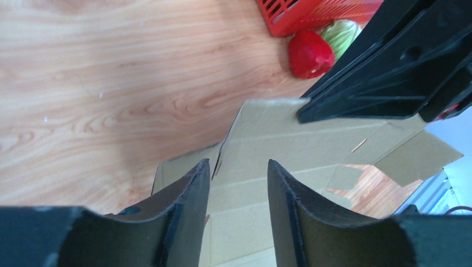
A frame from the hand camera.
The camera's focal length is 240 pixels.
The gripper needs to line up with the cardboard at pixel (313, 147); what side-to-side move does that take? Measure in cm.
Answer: right by 7.1 cm
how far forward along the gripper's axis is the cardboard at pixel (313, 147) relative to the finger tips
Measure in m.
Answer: approximately 0.054 m
